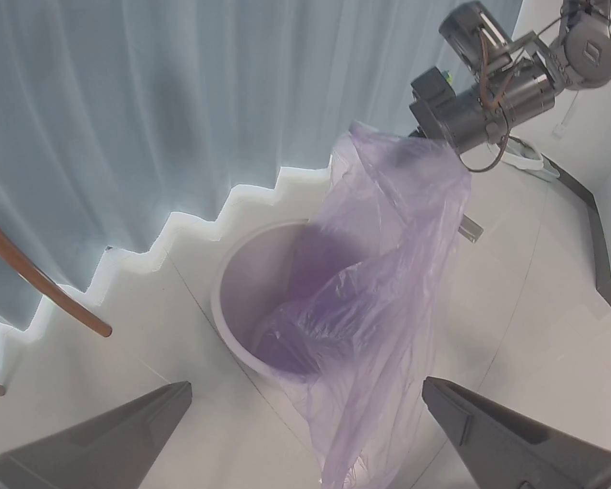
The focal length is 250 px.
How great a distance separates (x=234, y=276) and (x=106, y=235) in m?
0.43

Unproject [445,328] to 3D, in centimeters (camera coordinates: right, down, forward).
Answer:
(33.6, 19.6, 52.6)

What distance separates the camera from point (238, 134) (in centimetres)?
62.2

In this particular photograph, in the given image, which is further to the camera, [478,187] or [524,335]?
[478,187]

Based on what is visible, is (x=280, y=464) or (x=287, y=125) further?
(x=287, y=125)

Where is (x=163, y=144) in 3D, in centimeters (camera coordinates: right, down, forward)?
(-31.6, -22.8, 49.2)

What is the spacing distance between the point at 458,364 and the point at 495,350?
127 millimetres

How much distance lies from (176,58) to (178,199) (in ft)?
1.12

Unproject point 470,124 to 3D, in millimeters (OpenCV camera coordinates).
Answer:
(174, -129, 221)

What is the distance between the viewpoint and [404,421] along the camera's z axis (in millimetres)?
378

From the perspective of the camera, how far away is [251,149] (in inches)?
26.09

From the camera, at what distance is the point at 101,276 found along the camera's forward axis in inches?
20.60

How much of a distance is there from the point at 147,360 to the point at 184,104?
0.52 meters

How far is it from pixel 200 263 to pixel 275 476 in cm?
48.7

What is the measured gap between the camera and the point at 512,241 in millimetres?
768

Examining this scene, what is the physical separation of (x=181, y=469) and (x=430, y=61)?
4.752 feet

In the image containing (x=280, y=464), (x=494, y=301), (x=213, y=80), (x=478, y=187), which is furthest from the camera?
(x=478, y=187)

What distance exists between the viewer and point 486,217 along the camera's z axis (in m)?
0.84

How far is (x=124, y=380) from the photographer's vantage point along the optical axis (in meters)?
0.38

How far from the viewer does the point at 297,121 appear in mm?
697

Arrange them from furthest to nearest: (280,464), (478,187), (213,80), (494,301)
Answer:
1. (478,187)
2. (494,301)
3. (213,80)
4. (280,464)

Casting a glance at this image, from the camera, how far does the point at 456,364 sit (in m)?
0.46

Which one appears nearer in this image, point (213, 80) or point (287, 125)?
point (213, 80)
